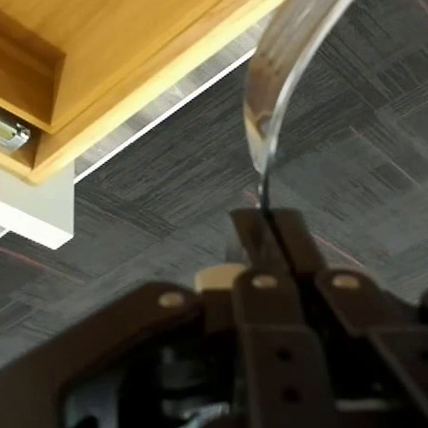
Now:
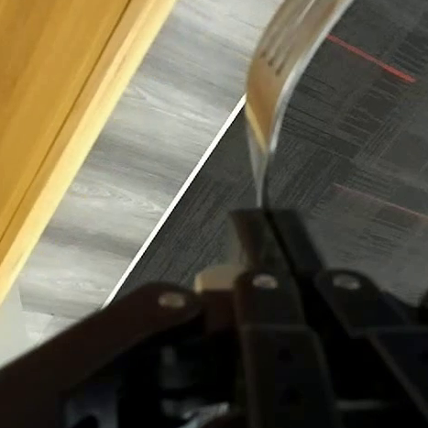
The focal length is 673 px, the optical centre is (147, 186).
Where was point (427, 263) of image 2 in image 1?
[401, 227]
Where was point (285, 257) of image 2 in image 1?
on the gripper
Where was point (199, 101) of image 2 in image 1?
hidden
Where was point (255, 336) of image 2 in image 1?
on the gripper
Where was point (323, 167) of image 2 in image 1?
[346, 107]
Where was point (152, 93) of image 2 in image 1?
out of view
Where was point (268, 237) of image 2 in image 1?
on the gripper
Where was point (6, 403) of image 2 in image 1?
on the gripper
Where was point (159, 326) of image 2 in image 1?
on the gripper
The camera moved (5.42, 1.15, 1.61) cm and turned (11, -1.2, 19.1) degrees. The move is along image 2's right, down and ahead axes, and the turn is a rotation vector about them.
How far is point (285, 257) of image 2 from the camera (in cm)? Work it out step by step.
Match in image 1: it moves with the camera, so can't triangulate
Estimated depth: about 14.3 cm
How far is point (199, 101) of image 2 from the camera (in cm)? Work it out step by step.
Match in image 1: hidden, so can't triangulate
Estimated depth: about 134.4 cm
